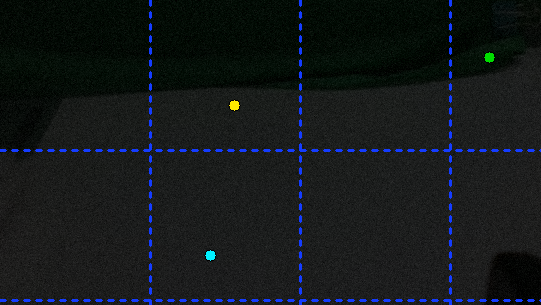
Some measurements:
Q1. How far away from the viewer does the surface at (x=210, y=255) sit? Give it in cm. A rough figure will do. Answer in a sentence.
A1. The distance from the camera to the surface at (x=210, y=255) comes out to 43 centimeters.

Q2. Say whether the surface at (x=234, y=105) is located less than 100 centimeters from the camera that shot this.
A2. yes

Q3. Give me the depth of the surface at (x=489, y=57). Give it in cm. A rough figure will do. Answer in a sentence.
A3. The camera sees the surface at (x=489, y=57) at a depth of 61 centimeters.

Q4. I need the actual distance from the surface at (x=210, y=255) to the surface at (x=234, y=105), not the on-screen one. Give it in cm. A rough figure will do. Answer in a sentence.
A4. Measured point to point, the surface at (x=210, y=255) and the surface at (x=234, y=105) are 19 centimeters apart.

